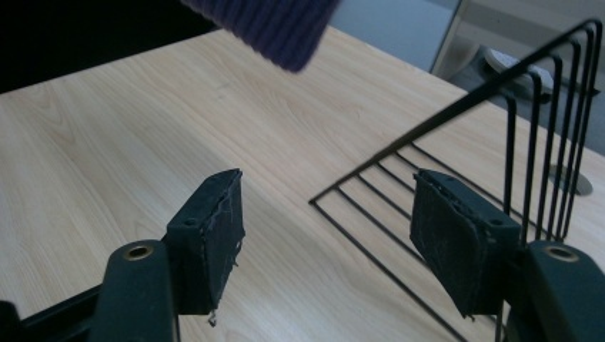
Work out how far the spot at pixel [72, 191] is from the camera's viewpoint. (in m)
0.29m
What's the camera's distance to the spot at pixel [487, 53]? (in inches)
65in
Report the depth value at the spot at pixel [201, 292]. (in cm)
7cm
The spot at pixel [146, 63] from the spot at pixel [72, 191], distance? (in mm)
242mm
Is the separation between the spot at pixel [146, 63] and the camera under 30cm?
Nope
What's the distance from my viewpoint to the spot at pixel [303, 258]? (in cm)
27cm
